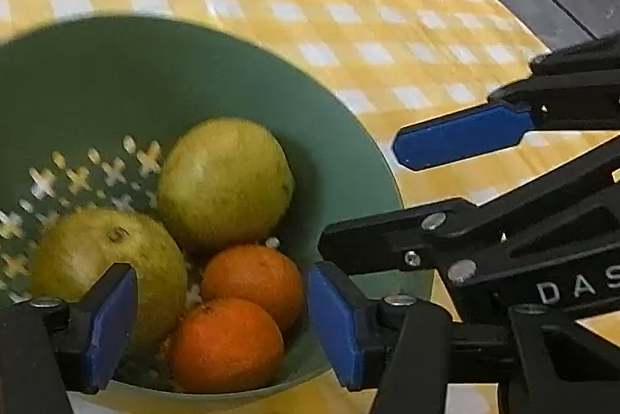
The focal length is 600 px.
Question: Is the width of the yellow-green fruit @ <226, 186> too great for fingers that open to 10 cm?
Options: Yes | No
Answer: No

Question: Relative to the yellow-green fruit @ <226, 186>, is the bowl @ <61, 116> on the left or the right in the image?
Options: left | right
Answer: left

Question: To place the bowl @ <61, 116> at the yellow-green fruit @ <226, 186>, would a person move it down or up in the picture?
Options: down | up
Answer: down

